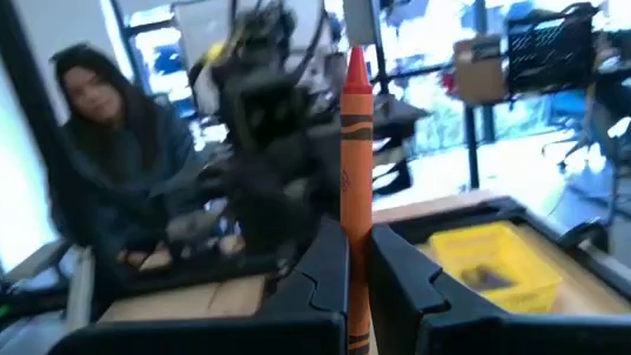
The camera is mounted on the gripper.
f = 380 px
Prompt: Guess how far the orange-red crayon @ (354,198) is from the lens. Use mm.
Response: The z-distance from the camera to the orange-red crayon @ (354,198) is 97 mm.

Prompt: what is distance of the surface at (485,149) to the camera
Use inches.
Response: The surface at (485,149) has a depth from the camera of 140.7 in.

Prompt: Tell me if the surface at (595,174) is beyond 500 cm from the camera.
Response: No

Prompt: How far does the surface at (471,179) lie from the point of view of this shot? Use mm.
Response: From the lens, the surface at (471,179) is about 2671 mm away.

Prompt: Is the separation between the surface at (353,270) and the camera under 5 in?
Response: Yes

